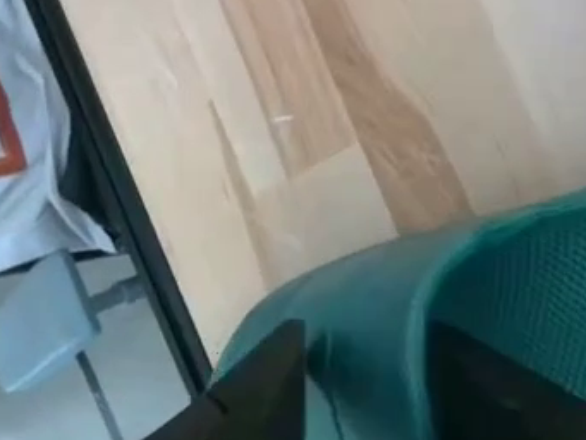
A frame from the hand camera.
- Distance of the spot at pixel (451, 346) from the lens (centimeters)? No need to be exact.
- Roughly 9 centimeters.
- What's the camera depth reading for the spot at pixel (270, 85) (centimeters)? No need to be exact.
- Depth: 17 centimeters.
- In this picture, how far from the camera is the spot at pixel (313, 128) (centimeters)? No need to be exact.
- Somewhere near 16 centimeters.
